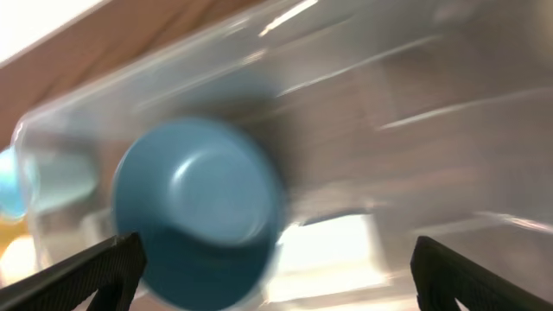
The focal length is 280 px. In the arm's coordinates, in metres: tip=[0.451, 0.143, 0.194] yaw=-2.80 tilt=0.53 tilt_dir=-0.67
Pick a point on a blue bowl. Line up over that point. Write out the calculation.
Blue bowl: at (199, 198)
Going straight down, the gripper lands at: (334, 191)
Gap right in the picture ≈ -0.153 m
Gap up in the picture ≈ -0.012 m
Picture right, in the arm's axes = (cos(yaw), sin(yaw)) = (cos(-2.80), sin(-2.80)) = (-0.942, -0.335)
Picture up, in the arm's axes = (-sin(yaw), cos(yaw)) = (0.335, -0.942)
Move = gap right · picture right + gap up · picture up = -0.153 · (-0.942, -0.335) + (-0.012) · (0.335, -0.942) = (0.140, 0.063) m
Goal = tip + move = (0.451, 0.143) + (0.140, 0.063) = (0.591, 0.206) m
Distance to move = √(0.140² + 0.063²) = 0.154 m
Lined up before moving (within 0.02 m)? 0.154 ≥ 0.02, so no
